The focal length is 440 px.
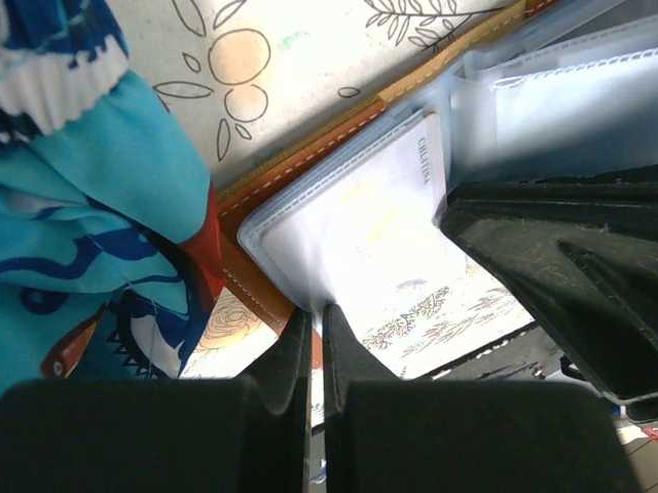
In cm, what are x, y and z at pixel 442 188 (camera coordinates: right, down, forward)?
(3.5, -1.8, 13.9)

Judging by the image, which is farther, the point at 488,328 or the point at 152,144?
the point at 488,328

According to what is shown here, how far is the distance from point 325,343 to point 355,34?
0.069 meters

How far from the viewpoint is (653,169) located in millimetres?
121

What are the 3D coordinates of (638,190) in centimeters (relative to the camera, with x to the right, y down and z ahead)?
(8.1, -1.5, 11.4)

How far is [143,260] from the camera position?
2.97 inches

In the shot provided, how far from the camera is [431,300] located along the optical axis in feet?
0.646

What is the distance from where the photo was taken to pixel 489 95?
11.7 cm

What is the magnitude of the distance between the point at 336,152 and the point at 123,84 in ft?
0.195

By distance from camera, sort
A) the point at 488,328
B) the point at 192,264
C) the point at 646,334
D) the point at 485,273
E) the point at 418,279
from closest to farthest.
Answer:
1. the point at 192,264
2. the point at 646,334
3. the point at 418,279
4. the point at 485,273
5. the point at 488,328

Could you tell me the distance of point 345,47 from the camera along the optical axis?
0.097 meters

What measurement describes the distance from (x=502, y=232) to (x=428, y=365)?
0.470 feet

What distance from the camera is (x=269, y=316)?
0.472 feet

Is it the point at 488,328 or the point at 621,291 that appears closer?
the point at 621,291

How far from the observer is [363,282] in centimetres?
15.0

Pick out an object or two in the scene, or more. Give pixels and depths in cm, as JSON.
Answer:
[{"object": "white credit card", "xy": [371, 221], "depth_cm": 13.1}]

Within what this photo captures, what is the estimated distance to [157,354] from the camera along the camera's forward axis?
0.343 ft

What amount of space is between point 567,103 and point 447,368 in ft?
0.622
